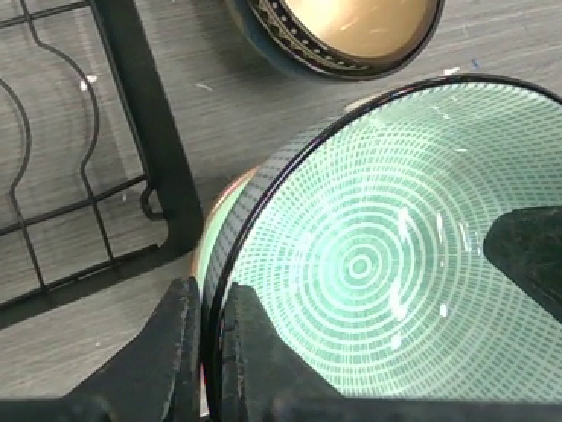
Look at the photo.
For the surface at <66, 345> versus the surface at <252, 372>, the deeper object is the surface at <66, 345>.
Of the two, the surface at <157, 326> and the surface at <398, 162>, the farther is the surface at <398, 162>.
The depth at the surface at <300, 101> is 39.4 cm.
The estimated depth of the surface at <507, 308> from the camera is 18.3 cm.
From where the picture was taken, the surface at <314, 293> is about 17.6 cm away.
